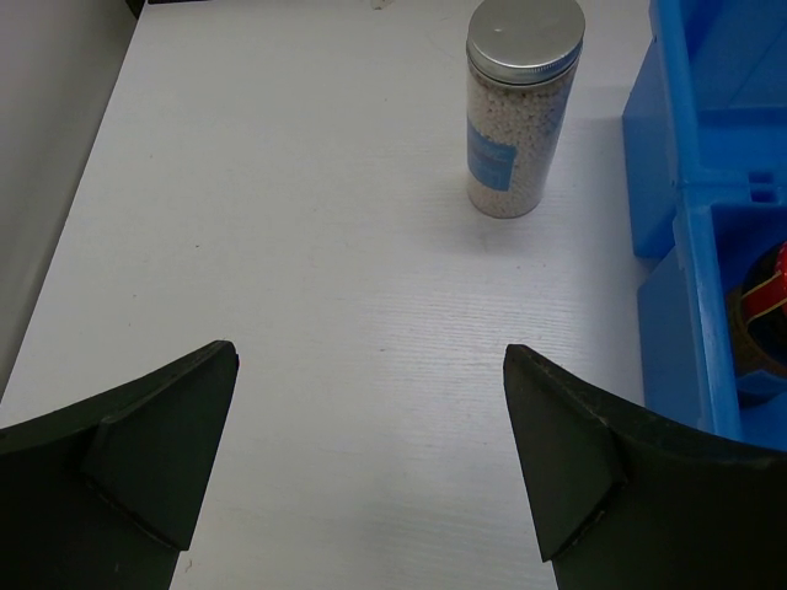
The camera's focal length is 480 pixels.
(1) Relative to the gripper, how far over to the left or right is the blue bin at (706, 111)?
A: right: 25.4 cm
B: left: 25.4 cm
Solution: A: right: 25.4 cm
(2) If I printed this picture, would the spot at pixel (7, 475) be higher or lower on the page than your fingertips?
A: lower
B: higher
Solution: A: lower
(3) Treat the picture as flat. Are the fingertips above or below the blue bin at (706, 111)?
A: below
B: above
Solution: A: below
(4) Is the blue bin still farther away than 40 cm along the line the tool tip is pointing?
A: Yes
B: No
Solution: B: No
